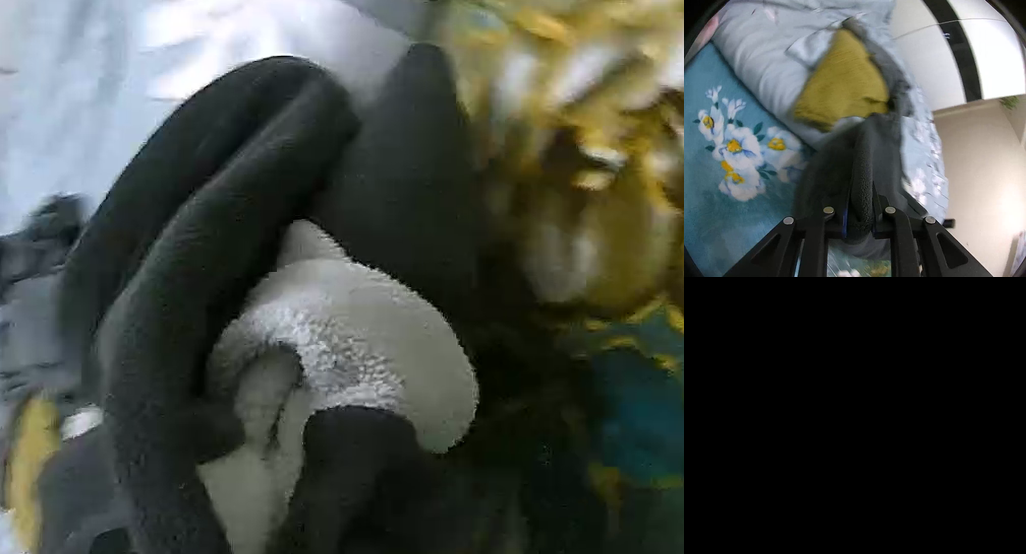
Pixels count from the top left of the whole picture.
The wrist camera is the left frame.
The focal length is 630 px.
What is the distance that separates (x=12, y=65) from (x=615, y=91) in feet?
5.115

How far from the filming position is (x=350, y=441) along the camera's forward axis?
10.6cm

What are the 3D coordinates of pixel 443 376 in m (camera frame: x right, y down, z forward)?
(0.020, 0.019, 0.120)

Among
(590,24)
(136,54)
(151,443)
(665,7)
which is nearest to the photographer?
(151,443)

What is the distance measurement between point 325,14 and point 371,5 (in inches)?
0.73

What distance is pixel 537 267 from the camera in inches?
7.88

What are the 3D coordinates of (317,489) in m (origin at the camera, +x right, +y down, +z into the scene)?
(-0.003, 0.035, 0.098)

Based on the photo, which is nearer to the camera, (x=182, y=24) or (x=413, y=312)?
(x=413, y=312)

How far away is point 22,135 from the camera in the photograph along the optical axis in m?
0.935

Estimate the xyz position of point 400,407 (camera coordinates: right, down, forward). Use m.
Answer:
(0.011, 0.024, 0.114)

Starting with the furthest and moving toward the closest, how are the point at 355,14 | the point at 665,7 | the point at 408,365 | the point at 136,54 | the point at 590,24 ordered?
the point at 136,54 > the point at 355,14 > the point at 590,24 > the point at 665,7 > the point at 408,365

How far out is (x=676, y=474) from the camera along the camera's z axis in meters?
0.152

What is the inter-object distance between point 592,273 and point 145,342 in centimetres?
13.7

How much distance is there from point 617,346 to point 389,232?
83 mm

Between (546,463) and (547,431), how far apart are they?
11 millimetres

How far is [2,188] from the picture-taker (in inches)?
43.70

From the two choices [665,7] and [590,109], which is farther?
[590,109]

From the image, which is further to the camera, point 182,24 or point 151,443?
point 182,24

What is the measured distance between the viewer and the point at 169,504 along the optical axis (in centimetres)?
8.7

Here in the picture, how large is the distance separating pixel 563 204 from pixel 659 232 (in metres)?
0.036

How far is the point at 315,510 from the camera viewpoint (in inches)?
3.75

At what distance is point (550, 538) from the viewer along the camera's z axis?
0.604 ft

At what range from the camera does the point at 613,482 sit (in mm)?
169
